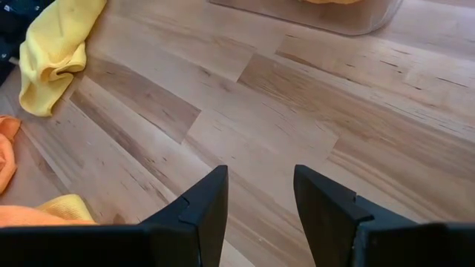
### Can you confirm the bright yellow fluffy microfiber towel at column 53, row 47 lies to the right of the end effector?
no

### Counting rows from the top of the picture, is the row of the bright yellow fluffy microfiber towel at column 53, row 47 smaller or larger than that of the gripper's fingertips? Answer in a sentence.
The row number is smaller for the bright yellow fluffy microfiber towel at column 53, row 47.

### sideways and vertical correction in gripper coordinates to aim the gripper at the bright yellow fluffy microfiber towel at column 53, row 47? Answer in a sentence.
Aligning the claw with the bright yellow fluffy microfiber towel at column 53, row 47 in the gripper's own frame takes 30.5cm left and 5.3cm up.

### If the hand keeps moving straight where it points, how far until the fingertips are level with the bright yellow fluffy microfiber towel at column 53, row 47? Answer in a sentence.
In the pointing direction, the distance still to close between the jaws and the bright yellow fluffy microfiber towel at column 53, row 47 is 29.9cm.

